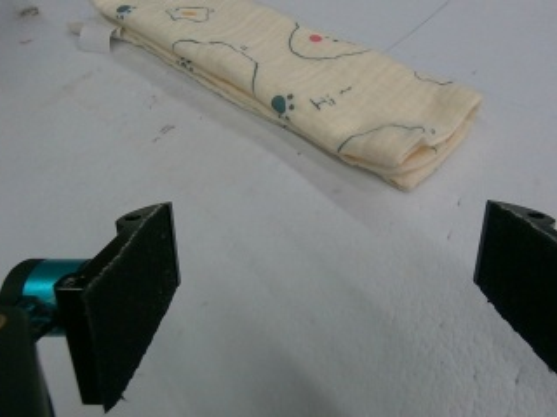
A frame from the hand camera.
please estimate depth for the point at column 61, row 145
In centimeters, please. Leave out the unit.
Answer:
22.9
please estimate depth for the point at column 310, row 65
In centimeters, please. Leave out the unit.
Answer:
21.2
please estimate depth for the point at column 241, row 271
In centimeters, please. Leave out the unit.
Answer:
16.3
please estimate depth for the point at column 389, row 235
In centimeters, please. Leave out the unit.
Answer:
16.4
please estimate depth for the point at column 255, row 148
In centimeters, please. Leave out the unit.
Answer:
20.5
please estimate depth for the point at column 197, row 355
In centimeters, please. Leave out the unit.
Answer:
14.5
